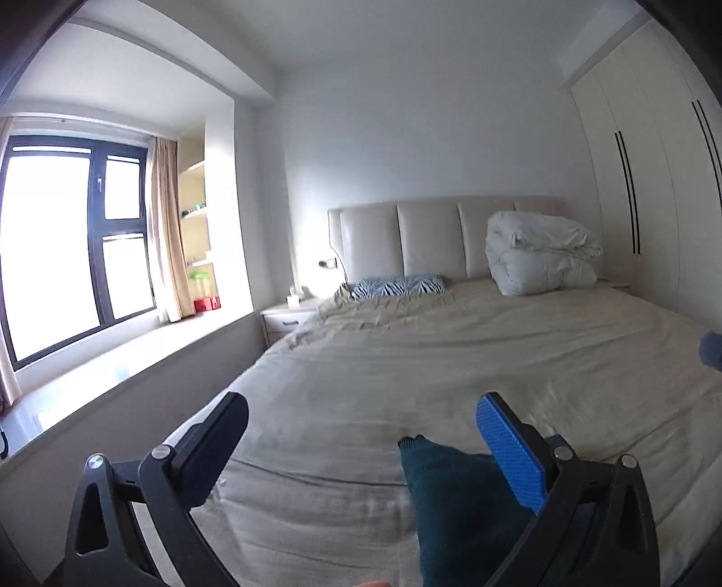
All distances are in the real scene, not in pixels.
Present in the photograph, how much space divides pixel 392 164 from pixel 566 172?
160.6cm

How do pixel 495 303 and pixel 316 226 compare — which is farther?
pixel 316 226

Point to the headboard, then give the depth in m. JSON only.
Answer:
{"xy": [429, 239], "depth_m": 2.064}

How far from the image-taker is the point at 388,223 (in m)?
2.173

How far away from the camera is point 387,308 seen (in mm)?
1504

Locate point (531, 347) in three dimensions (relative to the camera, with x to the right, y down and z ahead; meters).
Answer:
(0.508, 0.112, 0.699)

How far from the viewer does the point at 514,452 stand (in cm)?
7.4

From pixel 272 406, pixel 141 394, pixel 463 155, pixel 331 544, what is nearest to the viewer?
pixel 331 544

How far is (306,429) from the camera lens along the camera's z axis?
493mm

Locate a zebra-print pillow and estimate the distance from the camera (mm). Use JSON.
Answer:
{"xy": [397, 286], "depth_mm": 1904}

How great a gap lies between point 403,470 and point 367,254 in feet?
6.587

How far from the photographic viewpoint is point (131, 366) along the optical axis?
1136 millimetres

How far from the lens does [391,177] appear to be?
7.266 feet

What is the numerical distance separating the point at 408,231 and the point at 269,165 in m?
1.661

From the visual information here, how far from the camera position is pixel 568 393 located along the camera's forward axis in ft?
1.457

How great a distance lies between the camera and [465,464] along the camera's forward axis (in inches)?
11.63

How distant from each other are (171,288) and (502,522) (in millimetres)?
3097

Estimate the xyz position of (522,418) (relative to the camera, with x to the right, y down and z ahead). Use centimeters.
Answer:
(30.2, 20.2, 42.1)

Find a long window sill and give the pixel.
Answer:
(135, 356)

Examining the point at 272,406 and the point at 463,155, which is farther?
the point at 463,155

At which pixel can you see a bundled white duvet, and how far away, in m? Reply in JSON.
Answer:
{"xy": [542, 253], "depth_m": 1.250}

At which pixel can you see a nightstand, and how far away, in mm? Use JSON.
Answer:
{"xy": [288, 316], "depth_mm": 2187}
